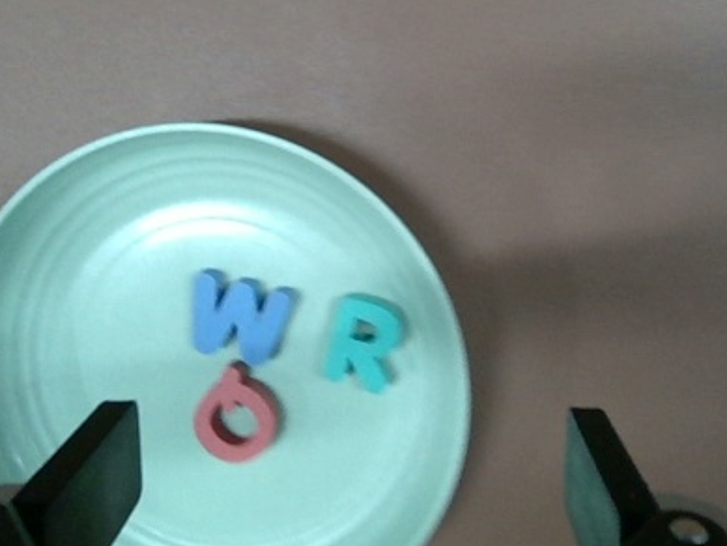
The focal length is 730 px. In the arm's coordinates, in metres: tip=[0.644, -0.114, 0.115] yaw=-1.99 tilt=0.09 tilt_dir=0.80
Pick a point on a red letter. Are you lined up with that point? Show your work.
Red letter: at (238, 412)
Where the gripper would land: (398, 317)
Error right in the picture: about -0.066 m
Error up in the picture: about -0.040 m
Picture right, in the arm's axes = (cos(yaw), sin(yaw)) = (cos(-1.99), sin(-1.99)) = (-0.407, -0.913)
Picture up, in the arm's axes = (-sin(yaw), cos(yaw)) = (0.913, -0.407)
Move = error right * picture right + error up * picture up = -0.066 * (-0.407, -0.913) + (-0.040) * (0.913, -0.407) = (-0.010, 0.077) m
Goal = tip + move = (0.644, -0.114) + (-0.010, 0.077) = (0.634, -0.037) m
Length of the move = sqrt((-0.010)^2 + 0.077^2) = 0.078 m
Lined up (within 0.02 m)? 0.078 >= 0.02, so no
